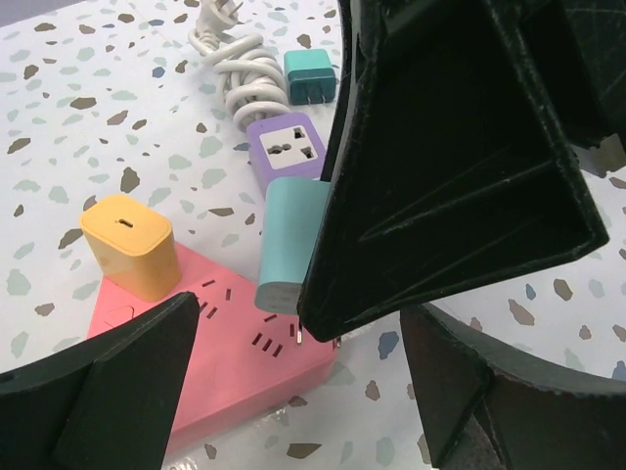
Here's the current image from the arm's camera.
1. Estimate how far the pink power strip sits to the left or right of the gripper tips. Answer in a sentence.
The left/right gap between the gripper fingers and the pink power strip measures 0.027 m left.
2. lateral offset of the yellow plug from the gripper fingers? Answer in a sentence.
The horizontal offset in the image from the tool tip to the yellow plug is 0.082 m left.
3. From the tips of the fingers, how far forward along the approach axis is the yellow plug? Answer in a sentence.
Along the tool axis, the yellow plug sits beyond the tool tip by 0.040 m.
